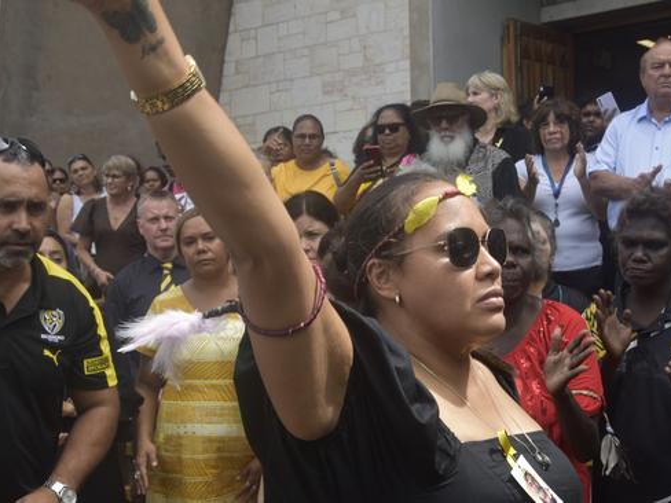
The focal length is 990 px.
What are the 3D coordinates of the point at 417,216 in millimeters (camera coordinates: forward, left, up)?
(2293, -190, 81)

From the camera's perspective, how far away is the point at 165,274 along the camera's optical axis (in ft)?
19.5

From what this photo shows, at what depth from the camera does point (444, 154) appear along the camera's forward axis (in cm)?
644

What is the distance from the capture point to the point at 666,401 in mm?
4177

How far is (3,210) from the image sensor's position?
3.58m

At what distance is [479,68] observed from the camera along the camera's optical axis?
11.1 meters

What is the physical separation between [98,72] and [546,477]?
12.0 meters

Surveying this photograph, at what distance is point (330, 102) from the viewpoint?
11.9 metres

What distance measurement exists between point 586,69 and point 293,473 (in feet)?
39.7

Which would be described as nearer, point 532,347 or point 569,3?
point 532,347

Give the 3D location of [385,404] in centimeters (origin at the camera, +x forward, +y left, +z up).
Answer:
(188, -10, -29)

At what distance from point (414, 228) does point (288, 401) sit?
0.67m

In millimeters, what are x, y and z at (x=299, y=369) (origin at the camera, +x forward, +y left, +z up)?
(1738, 64, -206)

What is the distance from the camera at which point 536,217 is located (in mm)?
4755

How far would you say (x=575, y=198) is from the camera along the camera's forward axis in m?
6.57

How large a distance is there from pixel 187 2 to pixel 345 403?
12025mm

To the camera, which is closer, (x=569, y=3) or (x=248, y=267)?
(x=248, y=267)

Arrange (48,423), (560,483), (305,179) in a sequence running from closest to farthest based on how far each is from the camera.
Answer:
(560,483) → (48,423) → (305,179)

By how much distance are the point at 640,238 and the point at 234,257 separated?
3.40 metres

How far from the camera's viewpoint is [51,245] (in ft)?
19.8

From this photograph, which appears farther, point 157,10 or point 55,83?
point 55,83

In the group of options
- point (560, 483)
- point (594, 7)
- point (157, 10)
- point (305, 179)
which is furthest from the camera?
point (594, 7)

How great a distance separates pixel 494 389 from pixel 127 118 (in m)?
11.5
